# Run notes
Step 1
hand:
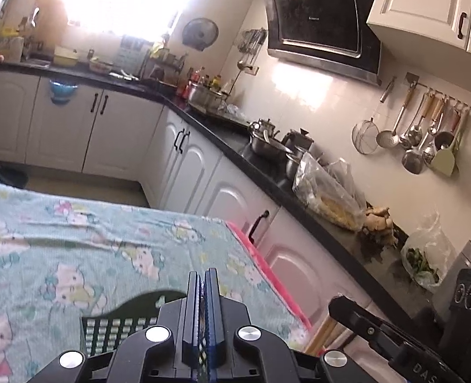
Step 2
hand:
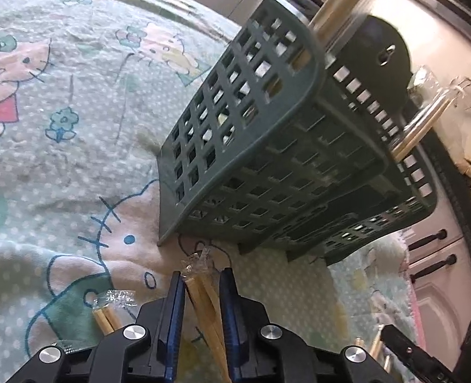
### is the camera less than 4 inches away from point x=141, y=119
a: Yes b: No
b

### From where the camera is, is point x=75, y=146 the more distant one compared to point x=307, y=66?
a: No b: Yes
b

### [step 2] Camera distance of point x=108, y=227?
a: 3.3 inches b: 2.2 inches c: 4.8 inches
c

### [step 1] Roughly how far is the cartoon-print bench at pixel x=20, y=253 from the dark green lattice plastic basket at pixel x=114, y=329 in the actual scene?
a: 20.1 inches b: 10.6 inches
b

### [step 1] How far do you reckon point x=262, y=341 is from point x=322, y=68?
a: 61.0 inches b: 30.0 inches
a

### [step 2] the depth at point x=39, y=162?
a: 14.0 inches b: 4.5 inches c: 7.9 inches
b

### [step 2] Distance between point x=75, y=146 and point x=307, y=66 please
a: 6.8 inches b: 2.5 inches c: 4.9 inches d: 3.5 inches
c

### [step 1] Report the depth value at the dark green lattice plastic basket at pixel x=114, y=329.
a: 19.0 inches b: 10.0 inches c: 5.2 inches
b

